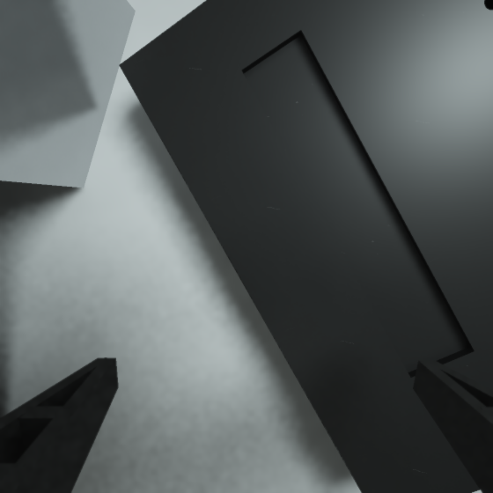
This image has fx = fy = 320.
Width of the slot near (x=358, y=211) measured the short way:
2 centimetres
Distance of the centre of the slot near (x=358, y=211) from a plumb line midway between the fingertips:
5 centimetres
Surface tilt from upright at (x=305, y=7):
90°
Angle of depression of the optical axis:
79°
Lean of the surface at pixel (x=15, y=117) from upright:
0°
